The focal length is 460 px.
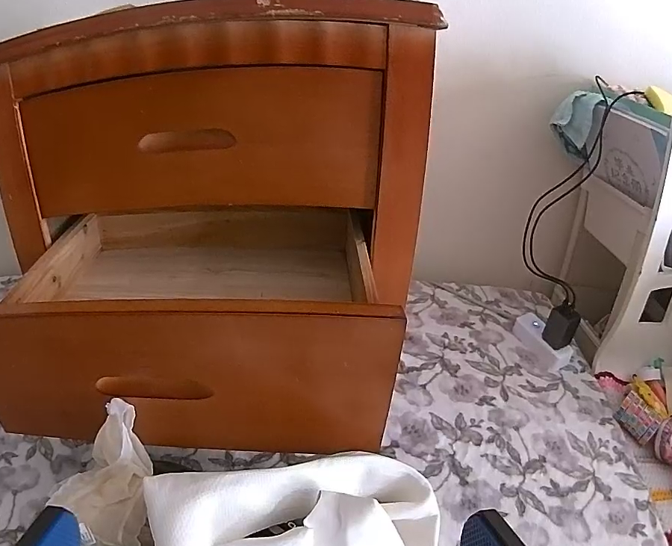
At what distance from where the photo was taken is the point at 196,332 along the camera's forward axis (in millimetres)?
305

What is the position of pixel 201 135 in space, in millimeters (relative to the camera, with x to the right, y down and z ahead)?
(-126, -140, 427)

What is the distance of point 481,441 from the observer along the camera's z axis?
54.4 cm

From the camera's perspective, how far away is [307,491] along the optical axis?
315mm

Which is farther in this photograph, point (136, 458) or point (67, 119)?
point (67, 119)

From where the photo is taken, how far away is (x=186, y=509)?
266 millimetres

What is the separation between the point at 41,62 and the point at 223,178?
0.764 feet

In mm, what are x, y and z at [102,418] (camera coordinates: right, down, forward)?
(-201, 120, 343)

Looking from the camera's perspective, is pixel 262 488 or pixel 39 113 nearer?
pixel 262 488

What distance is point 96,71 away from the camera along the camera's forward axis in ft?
1.237

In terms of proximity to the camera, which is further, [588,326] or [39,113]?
[588,326]

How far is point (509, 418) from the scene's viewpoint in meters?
0.583

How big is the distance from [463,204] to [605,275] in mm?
380

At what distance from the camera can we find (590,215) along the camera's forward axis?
0.796m

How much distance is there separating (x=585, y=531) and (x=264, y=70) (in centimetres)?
60.2

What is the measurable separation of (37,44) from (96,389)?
34.0 centimetres

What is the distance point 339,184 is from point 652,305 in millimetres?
591

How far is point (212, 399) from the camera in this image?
0.337 metres

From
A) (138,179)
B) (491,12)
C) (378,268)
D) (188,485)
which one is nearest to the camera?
(188,485)

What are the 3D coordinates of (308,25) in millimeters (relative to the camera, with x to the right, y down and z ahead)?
(-16, -229, 376)

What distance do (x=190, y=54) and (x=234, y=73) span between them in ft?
0.151

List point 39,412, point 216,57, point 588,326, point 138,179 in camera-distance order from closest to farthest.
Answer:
point 39,412
point 216,57
point 138,179
point 588,326

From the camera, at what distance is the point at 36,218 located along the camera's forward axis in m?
0.440
